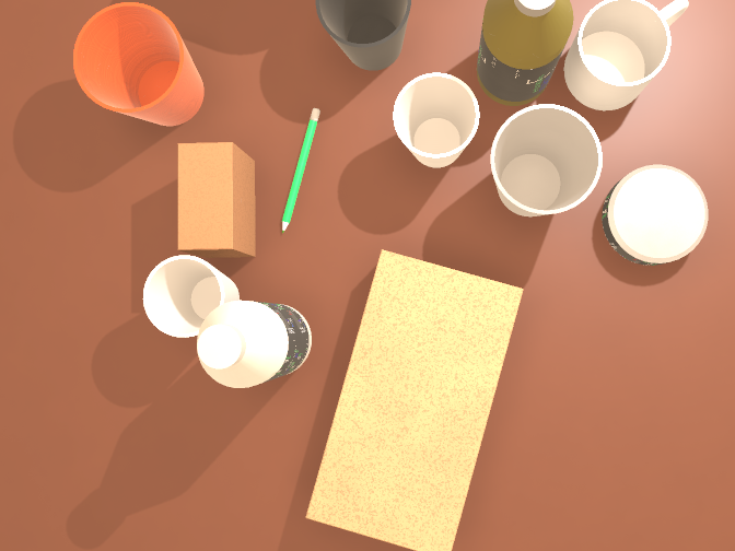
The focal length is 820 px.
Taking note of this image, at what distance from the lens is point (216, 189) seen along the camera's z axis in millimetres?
669

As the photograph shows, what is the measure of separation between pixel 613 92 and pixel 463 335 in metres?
0.237

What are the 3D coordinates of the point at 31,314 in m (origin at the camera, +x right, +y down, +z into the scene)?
(-0.306, 0.035, 0.762)

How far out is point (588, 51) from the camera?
72.4 centimetres

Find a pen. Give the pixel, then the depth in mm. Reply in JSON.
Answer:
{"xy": [300, 168], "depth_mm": 739}

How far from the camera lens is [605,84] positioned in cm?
65.5

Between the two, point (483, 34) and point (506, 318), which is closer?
point (483, 34)

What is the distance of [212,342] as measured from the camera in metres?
0.554

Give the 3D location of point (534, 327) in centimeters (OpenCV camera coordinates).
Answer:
(14.9, 4.6, 72.0)

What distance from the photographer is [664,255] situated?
67.8cm

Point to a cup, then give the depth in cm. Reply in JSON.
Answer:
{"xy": [436, 118], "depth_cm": 73.4}

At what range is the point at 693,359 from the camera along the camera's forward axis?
2.314 ft

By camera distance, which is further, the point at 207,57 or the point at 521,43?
the point at 207,57

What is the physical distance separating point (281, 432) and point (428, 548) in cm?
16.7

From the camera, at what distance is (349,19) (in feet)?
2.403

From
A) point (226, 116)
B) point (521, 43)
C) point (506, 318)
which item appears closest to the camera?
point (521, 43)

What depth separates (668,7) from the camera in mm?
657

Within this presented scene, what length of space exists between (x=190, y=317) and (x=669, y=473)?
442 millimetres

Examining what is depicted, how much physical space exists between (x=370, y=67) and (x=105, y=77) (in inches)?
8.92
